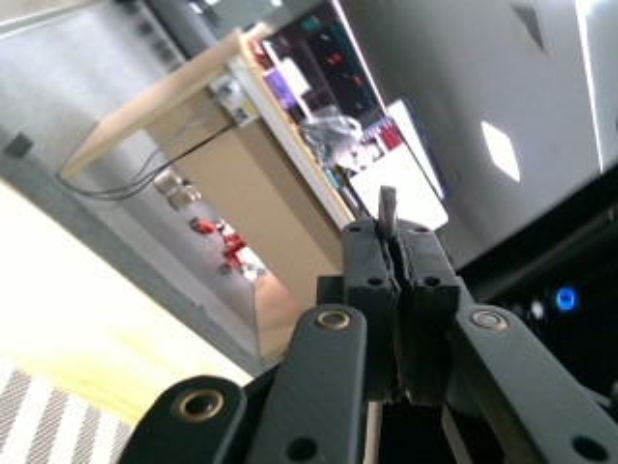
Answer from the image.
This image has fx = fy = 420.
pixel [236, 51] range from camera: 139.0 cm
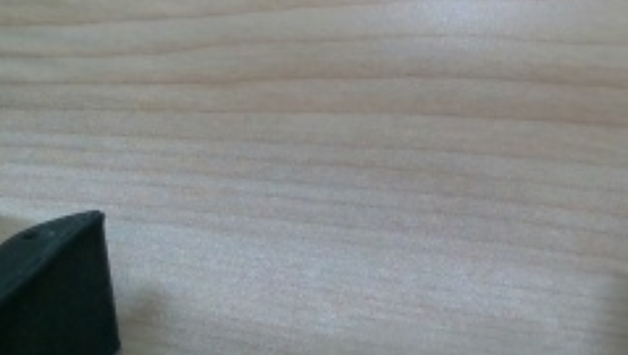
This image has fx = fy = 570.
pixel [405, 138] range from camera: 11.4 cm
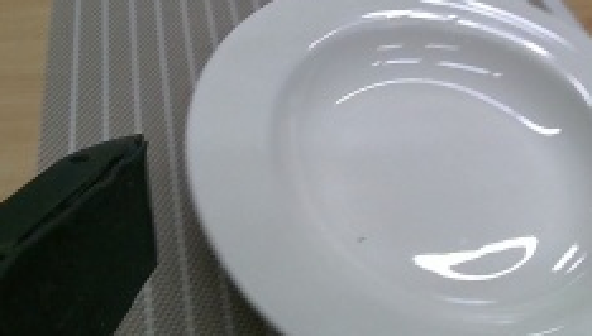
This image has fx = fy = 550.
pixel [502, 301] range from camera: 20.1 cm
